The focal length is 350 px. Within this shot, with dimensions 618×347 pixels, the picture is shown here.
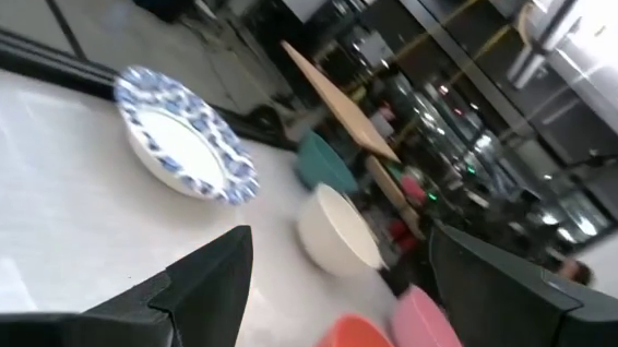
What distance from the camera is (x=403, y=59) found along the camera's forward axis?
455.2 centimetres

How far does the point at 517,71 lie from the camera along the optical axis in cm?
448.6

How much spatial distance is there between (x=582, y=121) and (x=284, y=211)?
4785mm

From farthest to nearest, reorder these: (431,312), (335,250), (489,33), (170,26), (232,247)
1. (489,33)
2. (170,26)
3. (431,312)
4. (335,250)
5. (232,247)

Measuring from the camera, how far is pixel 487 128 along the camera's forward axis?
4.53 metres

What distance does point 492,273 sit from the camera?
75mm

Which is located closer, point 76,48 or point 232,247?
point 232,247

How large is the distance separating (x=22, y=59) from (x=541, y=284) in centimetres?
38.0

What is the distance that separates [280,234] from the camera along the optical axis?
0.52 meters

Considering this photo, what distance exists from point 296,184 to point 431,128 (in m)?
4.17

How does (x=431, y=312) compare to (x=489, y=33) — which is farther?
(x=489, y=33)

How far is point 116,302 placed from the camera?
0.06m

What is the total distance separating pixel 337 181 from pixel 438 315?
1.030 ft

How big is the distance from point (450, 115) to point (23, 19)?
4.28m

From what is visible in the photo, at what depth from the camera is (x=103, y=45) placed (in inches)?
87.15

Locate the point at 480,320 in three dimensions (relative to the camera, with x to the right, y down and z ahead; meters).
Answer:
(0.039, 0.034, 0.080)

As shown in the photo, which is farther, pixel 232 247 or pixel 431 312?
pixel 431 312

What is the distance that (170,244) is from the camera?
1.022 feet

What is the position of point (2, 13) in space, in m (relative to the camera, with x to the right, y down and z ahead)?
(-1.453, -0.758, 1.684)

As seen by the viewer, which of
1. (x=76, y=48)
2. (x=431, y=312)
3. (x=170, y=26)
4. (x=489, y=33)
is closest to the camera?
(x=431, y=312)

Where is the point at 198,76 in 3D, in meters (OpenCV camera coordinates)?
(-1.006, -0.874, 3.224)

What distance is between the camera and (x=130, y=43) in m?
2.56

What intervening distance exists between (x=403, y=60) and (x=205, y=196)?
15.119 ft
